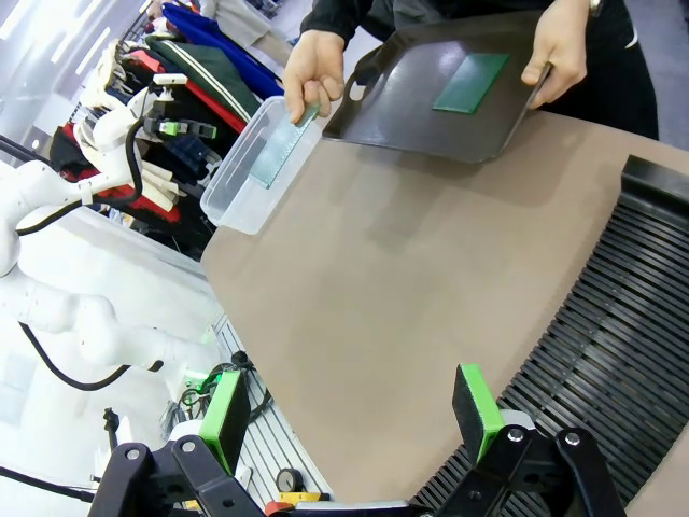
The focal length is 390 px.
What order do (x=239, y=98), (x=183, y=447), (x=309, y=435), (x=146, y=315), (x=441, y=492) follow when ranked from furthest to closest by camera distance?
(x=146, y=315) → (x=239, y=98) → (x=309, y=435) → (x=441, y=492) → (x=183, y=447)

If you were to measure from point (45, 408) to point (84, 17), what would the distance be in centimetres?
401.0

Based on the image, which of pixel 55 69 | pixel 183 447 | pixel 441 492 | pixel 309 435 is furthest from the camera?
pixel 55 69

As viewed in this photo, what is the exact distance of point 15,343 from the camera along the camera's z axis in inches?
50.30

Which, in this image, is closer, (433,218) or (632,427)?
(632,427)

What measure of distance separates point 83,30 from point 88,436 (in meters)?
4.136

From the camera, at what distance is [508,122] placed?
0.404 meters

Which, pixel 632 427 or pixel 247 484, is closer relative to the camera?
pixel 632 427

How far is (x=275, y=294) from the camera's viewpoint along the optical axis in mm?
735

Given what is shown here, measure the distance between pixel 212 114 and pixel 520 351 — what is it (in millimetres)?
1646

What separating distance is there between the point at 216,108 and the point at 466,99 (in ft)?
4.467

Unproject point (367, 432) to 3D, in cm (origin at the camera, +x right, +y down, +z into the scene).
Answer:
(2.9, 21.6, 47.6)

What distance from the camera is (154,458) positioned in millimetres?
90

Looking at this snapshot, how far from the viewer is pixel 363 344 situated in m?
0.541

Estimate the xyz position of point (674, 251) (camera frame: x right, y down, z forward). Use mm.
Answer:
(319, -15, 280)

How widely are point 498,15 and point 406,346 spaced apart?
0.499m

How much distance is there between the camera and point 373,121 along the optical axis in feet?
2.089

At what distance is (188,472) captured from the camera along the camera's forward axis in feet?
0.273

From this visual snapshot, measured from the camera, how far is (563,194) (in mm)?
414

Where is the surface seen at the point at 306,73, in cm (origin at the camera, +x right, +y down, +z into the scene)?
(-5.0, -24.6, 45.5)

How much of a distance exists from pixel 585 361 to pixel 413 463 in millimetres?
228

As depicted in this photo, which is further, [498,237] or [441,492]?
[498,237]

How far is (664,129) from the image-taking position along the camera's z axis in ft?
3.576
